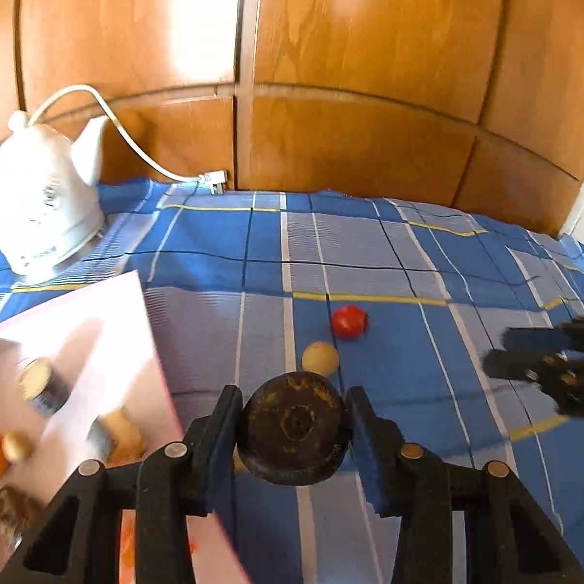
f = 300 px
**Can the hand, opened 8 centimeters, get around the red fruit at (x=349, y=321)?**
yep

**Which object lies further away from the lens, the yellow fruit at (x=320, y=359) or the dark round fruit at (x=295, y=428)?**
the yellow fruit

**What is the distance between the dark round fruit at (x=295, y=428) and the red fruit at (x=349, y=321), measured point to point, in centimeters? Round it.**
15 centimeters

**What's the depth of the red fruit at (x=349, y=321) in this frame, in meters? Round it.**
0.24 meters

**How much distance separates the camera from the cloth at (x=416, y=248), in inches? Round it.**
14 inches

